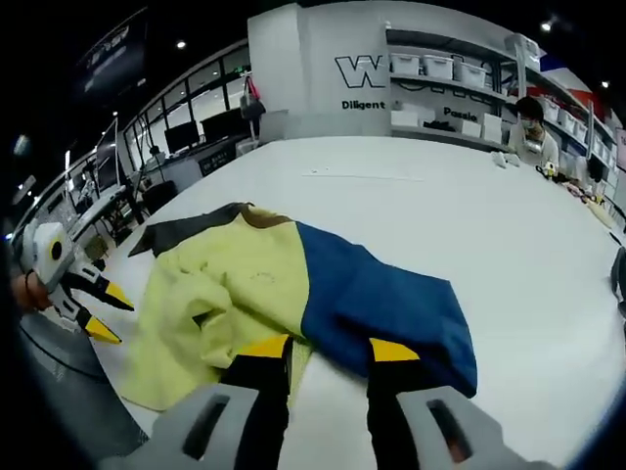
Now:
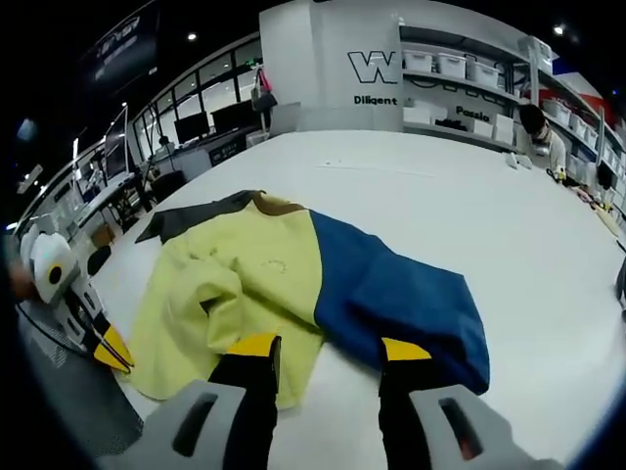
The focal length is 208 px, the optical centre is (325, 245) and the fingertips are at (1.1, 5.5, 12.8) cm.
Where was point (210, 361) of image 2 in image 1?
[206, 373]
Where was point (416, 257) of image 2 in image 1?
[402, 265]
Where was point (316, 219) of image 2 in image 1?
[303, 231]
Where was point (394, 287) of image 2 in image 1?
[379, 296]
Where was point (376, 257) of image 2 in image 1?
[361, 266]
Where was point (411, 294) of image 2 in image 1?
[396, 302]
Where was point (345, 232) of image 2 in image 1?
[331, 243]
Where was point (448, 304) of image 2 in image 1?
[433, 310]
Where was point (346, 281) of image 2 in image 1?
[332, 292]
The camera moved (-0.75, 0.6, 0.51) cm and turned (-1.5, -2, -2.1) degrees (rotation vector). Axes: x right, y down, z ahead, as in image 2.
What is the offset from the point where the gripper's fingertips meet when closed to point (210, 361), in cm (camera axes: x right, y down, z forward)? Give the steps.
In image 1: (206, 373)
Lens distortion: too large to triangulate
Estimated depth ≈ 13.2 cm
Right of the camera ≈ -9.5 cm
Down from the camera ≈ 9.6 cm
From the fingertips = (right, down, depth) - fingertips = (-9.5, 9.6, 13.2) - (1.1, 5.5, 12.8) = (-10.6, 4.1, 0.4) cm
Between the fingers? no
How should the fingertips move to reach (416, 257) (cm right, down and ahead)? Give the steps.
In image 1: (402, 265)
Lens distortion: small
With the camera's turn undone = (402, 265) rotated by (1.5, 2, 2.1) degrees = (409, 263)
Shift in x = 409 - 416 = -7 px, too small to triangulate
Estimated depth ≈ 21.9 cm
Right of the camera ≈ 10.3 cm
Down from the camera ≈ 1.3 cm
From the fingertips = (right, down, depth) - fingertips = (10.3, 1.3, 21.9) - (1.1, 5.5, 12.8) = (9.2, -4.2, 9.1) cm
Between the fingers? no
